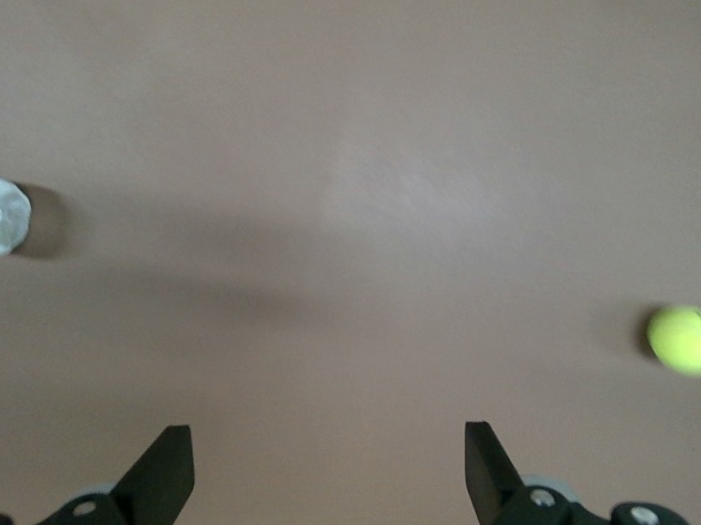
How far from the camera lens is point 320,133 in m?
0.48

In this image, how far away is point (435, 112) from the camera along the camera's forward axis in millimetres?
477

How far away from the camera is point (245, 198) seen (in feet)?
1.58

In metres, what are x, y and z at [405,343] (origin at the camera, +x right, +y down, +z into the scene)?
(0.061, 0.088, 0.508)

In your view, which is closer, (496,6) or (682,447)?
(496,6)

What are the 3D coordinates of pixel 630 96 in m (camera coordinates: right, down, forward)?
(0.297, -0.176, 0.480)

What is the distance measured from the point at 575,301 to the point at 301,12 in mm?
421

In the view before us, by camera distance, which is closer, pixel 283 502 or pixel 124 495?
pixel 124 495

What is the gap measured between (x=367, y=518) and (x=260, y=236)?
0.34 meters

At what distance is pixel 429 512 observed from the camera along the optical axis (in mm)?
535

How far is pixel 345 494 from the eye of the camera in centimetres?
52.9

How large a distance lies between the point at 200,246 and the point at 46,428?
10.40 inches

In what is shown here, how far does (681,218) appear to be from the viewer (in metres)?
0.50

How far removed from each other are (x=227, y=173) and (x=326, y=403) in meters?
0.27

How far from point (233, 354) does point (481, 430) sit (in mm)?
405

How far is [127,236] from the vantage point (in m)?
0.48

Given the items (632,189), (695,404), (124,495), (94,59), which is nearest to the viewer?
(124,495)

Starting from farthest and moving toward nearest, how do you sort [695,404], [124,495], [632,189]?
[695,404], [632,189], [124,495]

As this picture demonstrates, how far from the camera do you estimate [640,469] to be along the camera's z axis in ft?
1.76

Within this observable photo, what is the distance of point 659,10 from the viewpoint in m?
0.47

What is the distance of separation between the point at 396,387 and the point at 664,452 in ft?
1.08

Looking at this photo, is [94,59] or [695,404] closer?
[94,59]

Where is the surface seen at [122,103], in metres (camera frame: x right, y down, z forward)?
(-0.229, -0.160, 0.467)
